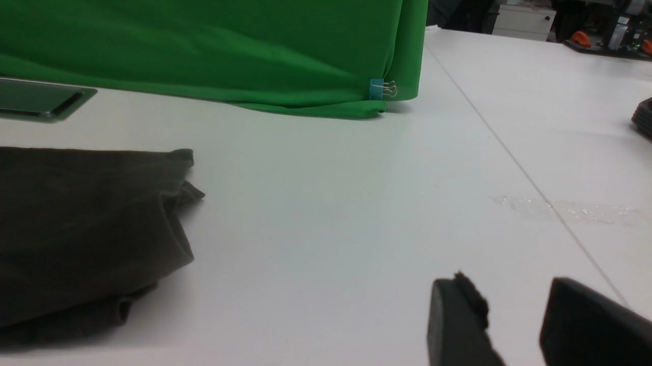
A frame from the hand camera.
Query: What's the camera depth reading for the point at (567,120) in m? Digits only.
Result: 0.774
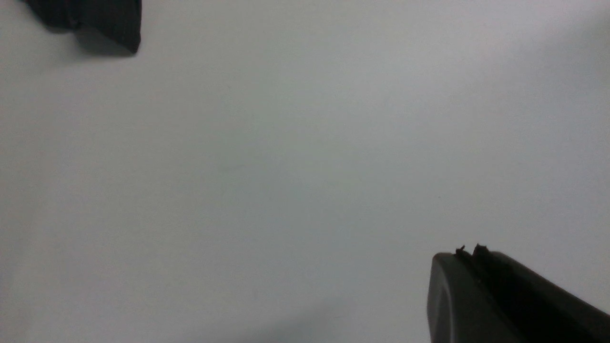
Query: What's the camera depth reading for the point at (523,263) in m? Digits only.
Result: 0.275
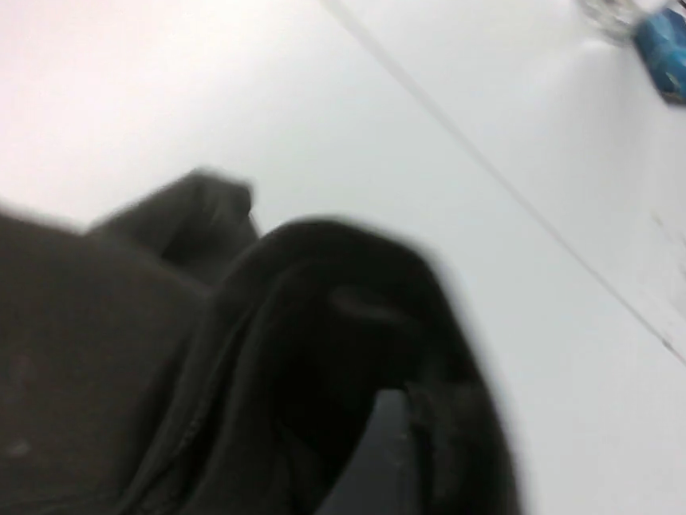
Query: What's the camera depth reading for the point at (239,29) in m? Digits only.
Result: 0.291
